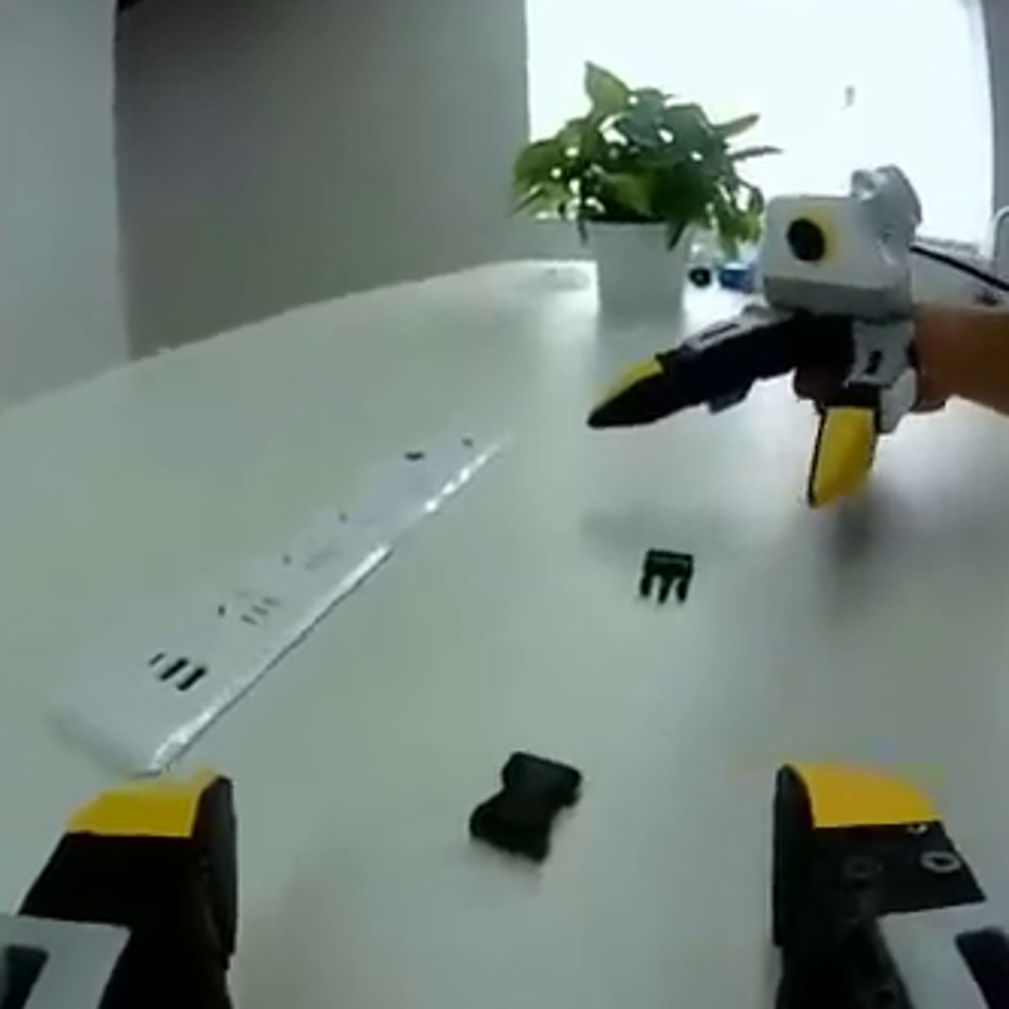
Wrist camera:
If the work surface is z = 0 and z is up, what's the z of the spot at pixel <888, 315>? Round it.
Its height is 4 inches.
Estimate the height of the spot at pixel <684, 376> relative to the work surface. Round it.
Its height is 2 inches.
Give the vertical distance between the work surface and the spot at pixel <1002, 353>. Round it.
Its height is 3 inches.
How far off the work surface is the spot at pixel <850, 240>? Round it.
Its height is 5 inches.
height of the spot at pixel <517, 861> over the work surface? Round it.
It's 0 inches up.
